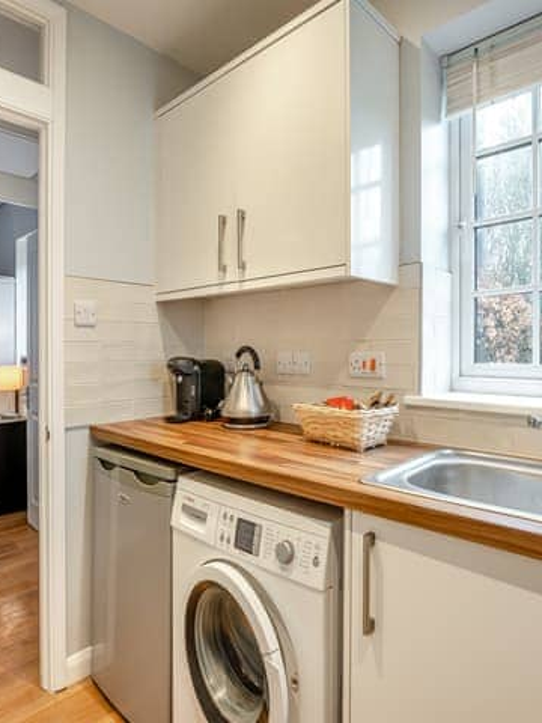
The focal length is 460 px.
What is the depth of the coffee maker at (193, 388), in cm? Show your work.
Edges: (191, 356), (191, 420)
Actual size ≈ 27.1 cm
Size in pixels = 420 − 356 = 64 px
Distance = focal length × actual size ÷ size in pixels = 460 × 27.1 ÷ 64 = 194.8 cm
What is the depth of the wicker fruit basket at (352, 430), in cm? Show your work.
Edges: (293, 410), (398, 413)
Actual size ≈ 32.5 cm
Size in pixels = √((398 − 293)² + (413 − 410)²) = 105 px
Distance = focal length × actual size ÷ size in pixels = 460 × 32.5 ÷ 105 = 142.4 cm
